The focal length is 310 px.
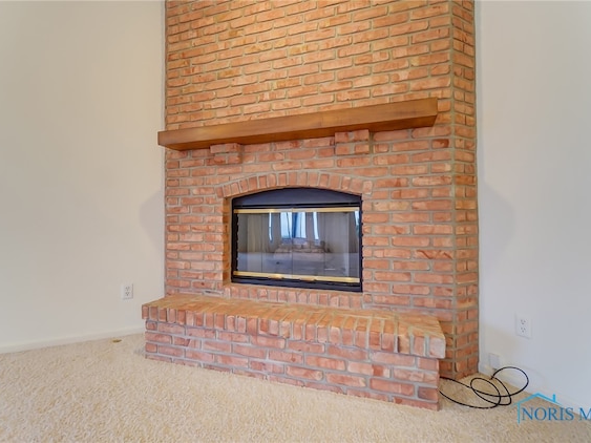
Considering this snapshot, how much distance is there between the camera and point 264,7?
209 centimetres

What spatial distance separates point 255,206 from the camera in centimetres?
224

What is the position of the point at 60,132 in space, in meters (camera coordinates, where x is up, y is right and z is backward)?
(0.63, -1.67, -2.20)

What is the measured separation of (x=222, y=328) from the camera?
1801mm

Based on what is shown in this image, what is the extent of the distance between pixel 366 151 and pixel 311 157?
0.35 metres

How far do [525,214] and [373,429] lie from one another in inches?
50.8

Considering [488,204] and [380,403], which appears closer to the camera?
[380,403]

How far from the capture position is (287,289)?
82.0 inches

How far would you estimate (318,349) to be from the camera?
5.39 ft

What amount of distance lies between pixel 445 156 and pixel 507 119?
368mm

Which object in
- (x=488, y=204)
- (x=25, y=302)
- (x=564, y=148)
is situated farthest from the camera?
(x=25, y=302)

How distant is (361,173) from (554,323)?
3.99 ft

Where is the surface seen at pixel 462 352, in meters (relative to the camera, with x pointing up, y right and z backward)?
(-0.73, 0.93, -1.74)

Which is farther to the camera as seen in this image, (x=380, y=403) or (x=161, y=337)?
(x=161, y=337)

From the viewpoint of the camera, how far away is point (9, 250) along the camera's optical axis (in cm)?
207

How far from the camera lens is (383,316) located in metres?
1.74

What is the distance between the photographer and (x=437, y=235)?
174 centimetres

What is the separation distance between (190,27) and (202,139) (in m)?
0.96

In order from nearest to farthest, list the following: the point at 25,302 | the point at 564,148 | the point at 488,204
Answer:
the point at 564,148
the point at 488,204
the point at 25,302

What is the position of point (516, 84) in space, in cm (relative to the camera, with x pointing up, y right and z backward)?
(72, 117, -165)

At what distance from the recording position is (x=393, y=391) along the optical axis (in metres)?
1.51

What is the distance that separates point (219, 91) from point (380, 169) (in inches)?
49.6

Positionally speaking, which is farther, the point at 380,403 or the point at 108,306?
the point at 108,306
